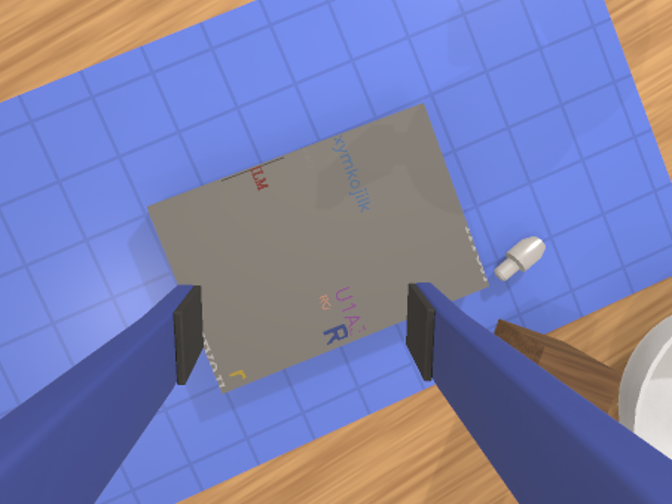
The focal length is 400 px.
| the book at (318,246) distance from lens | 23.9 cm |
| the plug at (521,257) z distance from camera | 25.7 cm |
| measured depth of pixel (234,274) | 23.6 cm |
